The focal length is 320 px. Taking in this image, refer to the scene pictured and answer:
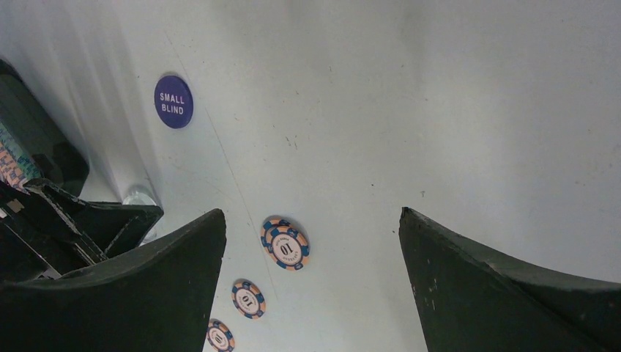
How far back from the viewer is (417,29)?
184 millimetres

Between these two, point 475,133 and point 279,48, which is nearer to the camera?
point 475,133

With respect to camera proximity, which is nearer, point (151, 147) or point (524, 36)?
point (524, 36)

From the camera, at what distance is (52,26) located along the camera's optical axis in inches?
13.63

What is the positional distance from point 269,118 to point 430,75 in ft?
0.397

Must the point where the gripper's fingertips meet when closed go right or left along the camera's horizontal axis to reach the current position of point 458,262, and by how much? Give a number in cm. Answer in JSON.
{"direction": "right", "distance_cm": 4.1}

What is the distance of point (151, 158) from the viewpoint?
1.072ft

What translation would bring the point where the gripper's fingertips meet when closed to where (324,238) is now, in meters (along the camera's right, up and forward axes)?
(0.010, -0.032, 0.103)

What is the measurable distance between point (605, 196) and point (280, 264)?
0.223 meters

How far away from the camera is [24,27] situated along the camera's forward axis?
372 millimetres

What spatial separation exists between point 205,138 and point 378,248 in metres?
0.177

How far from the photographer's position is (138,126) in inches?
12.69

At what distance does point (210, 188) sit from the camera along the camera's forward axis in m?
0.298

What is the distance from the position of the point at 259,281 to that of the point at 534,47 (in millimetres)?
273

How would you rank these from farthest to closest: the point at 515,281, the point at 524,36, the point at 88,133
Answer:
1. the point at 88,133
2. the point at 524,36
3. the point at 515,281

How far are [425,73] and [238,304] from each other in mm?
273

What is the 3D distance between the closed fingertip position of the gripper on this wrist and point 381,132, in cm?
8.9

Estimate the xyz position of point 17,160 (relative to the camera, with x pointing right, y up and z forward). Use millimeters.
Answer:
(-350, 20, 370)

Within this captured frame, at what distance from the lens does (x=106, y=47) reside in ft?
1.031

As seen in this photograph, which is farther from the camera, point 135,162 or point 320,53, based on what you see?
point 135,162

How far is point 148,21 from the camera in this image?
0.916 feet

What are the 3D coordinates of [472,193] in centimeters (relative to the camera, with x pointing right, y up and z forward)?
(9.8, -1.0, 19.3)

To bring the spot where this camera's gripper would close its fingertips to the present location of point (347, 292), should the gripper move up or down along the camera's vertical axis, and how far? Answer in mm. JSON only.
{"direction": "down", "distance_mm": 76}

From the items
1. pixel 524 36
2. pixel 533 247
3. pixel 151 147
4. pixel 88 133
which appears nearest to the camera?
pixel 524 36

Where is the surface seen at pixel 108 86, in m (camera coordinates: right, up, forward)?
(-0.216, 0.095, 0.329)

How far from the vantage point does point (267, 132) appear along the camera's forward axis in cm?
25.2

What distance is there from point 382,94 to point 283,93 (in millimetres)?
75
